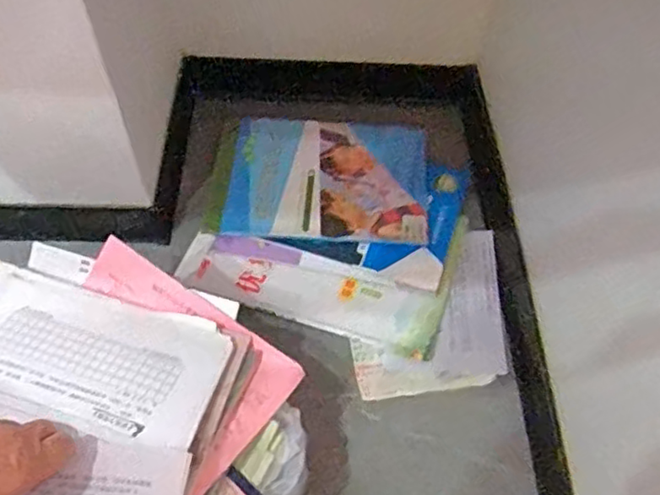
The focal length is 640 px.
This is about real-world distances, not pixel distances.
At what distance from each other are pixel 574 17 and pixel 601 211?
443 mm

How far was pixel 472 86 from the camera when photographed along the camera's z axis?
0.81 meters

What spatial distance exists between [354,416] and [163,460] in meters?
0.26

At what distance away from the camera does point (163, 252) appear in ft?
2.43

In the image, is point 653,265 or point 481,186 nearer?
point 653,265

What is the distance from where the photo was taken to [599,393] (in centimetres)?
51.7

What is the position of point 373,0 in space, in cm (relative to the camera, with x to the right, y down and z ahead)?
(5.7, -32.6, 84.2)

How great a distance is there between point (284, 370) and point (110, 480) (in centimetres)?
16.7

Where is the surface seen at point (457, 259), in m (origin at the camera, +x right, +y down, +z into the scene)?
(0.151, 0.015, 0.758)

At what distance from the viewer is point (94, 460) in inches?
17.11

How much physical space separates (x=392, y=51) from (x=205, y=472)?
0.64 metres

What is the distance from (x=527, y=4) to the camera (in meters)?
0.85

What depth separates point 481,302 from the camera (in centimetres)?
72.9

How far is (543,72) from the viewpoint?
0.90 m

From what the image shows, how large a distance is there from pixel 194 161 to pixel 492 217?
376 mm

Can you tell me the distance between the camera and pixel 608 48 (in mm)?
859

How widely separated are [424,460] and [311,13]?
571mm

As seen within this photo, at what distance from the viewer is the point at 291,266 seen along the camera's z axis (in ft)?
2.36

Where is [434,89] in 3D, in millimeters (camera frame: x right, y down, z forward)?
(136, -206, 834)

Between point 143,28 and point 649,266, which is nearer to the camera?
point 649,266

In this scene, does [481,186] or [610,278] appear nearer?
[610,278]

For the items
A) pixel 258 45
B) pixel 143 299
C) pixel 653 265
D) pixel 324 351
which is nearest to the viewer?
pixel 653 265

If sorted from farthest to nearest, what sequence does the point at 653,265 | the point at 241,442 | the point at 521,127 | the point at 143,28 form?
the point at 521,127, the point at 143,28, the point at 241,442, the point at 653,265
